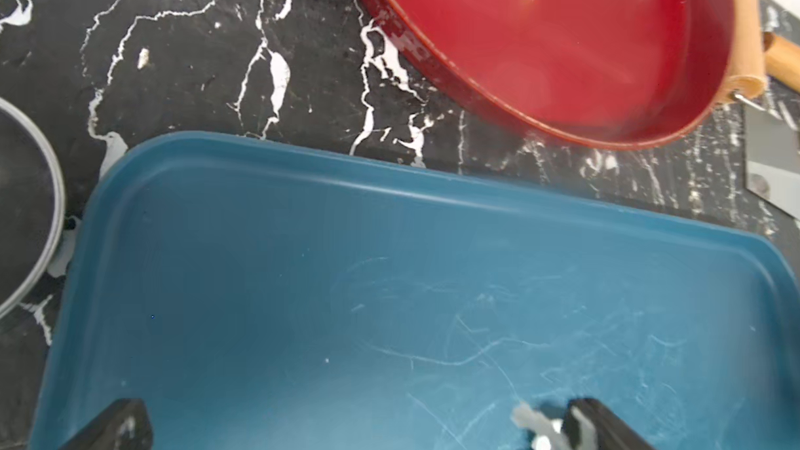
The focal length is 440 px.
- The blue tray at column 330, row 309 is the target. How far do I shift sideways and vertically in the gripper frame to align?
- left: 1.1 cm, down: 3.5 cm
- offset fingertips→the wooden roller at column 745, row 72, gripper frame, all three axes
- right: 24.5 cm, up: 1.6 cm, forward: 21.2 cm
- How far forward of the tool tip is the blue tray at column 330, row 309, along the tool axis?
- roughly 6.9 cm
